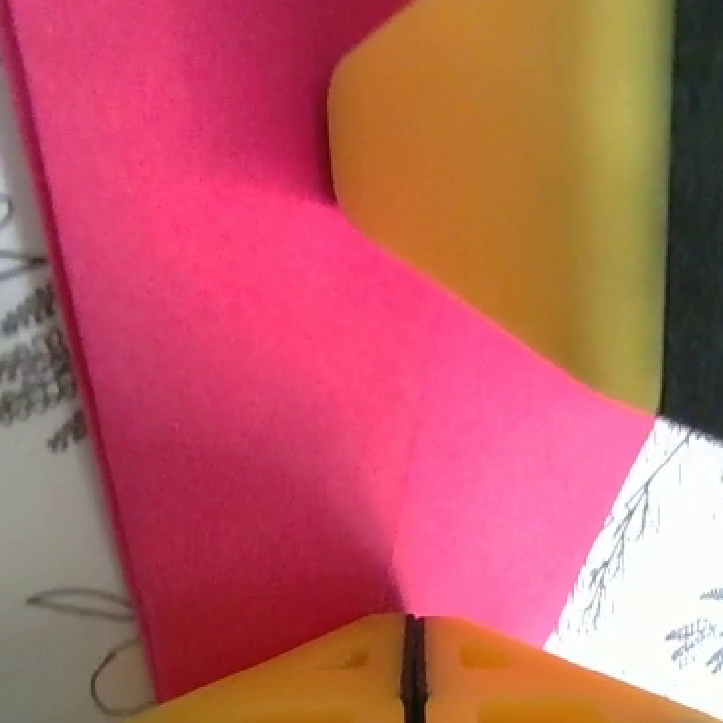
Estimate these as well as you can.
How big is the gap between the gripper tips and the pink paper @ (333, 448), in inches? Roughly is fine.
The gap from the gripper tips to the pink paper @ (333, 448) is around 1 in.
